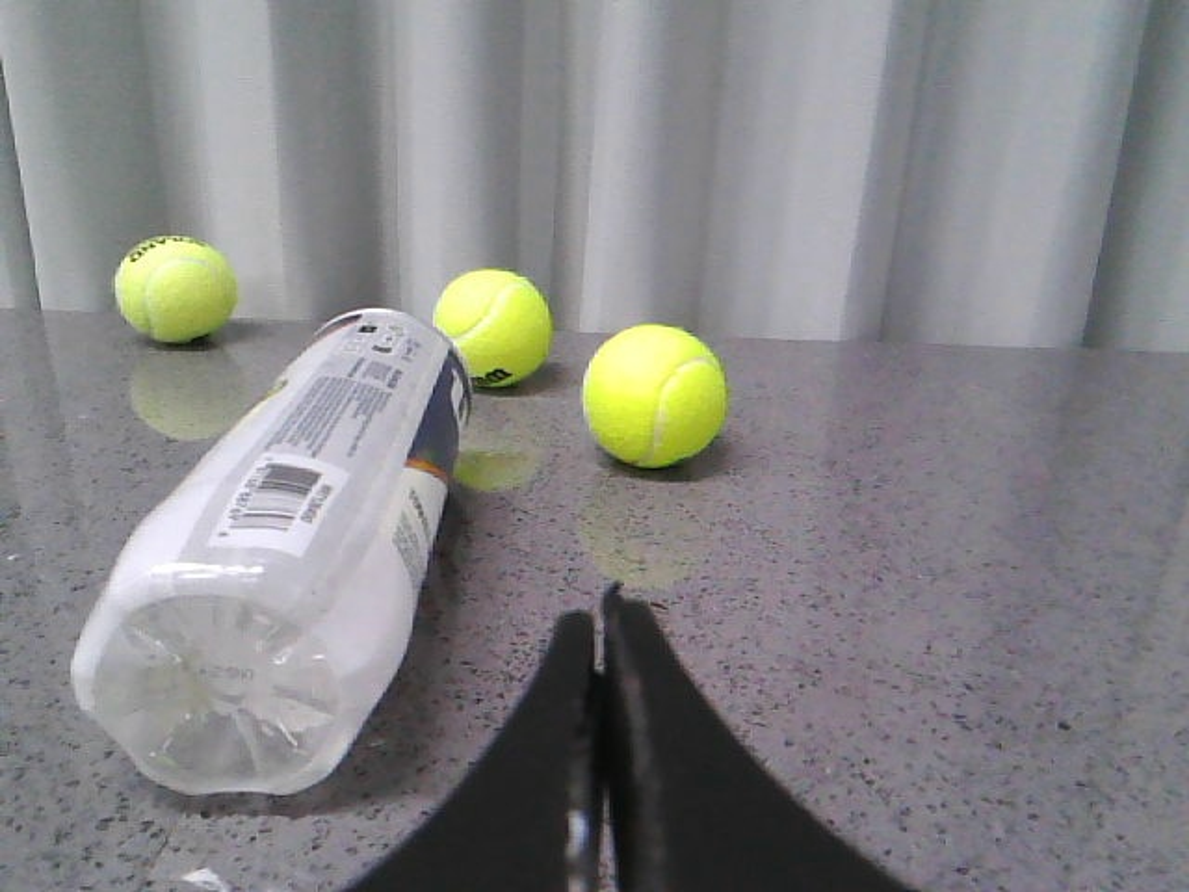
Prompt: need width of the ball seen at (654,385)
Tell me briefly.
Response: It measures about 6.6 cm.

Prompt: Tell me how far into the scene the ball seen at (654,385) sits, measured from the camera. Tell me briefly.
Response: 39.5 cm from the camera.

